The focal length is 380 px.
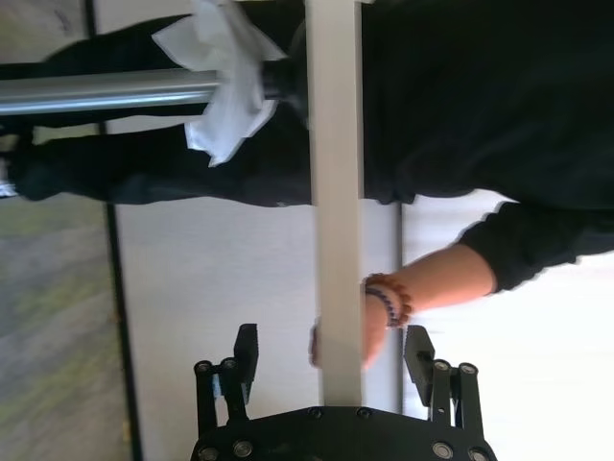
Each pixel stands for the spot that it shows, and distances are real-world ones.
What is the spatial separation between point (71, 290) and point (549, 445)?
1617 mm

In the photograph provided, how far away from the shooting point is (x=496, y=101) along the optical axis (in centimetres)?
53.4

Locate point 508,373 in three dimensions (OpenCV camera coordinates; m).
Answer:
(0.661, 0.460, 1.229)

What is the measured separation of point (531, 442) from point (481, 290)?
3.441 ft

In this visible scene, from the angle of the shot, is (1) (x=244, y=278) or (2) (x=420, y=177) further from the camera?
(1) (x=244, y=278)

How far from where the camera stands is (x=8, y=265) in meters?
0.91

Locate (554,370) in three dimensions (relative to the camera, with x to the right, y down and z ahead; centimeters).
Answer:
(80.2, 44.4, 121.1)

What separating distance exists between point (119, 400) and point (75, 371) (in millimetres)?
281

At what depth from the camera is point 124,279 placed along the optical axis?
1.33 metres

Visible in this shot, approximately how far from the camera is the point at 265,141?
667mm

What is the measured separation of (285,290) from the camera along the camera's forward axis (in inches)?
50.30

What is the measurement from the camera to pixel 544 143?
53.5cm

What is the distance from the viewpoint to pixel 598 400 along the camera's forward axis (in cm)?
121.3

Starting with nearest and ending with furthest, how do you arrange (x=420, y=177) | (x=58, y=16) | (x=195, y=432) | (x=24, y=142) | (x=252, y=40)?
(x=252, y=40) < (x=420, y=177) < (x=24, y=142) < (x=58, y=16) < (x=195, y=432)

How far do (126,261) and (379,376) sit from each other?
0.96 m

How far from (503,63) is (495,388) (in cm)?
109.9

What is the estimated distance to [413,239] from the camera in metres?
1.20

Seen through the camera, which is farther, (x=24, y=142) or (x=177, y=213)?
(x=177, y=213)

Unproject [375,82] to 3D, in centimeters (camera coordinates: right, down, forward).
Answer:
(10.7, -23.5, 58.8)

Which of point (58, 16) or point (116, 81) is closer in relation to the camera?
point (116, 81)

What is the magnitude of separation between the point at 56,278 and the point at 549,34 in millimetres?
1247

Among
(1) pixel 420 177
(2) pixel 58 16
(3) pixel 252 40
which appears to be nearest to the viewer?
(3) pixel 252 40

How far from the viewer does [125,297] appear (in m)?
1.33
